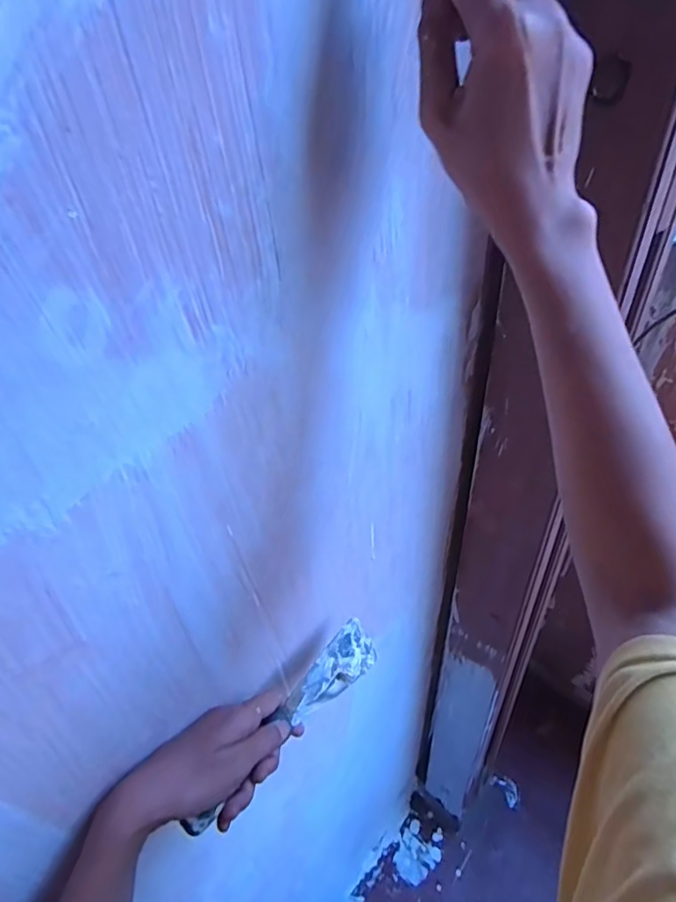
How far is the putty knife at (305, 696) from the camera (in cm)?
43.7
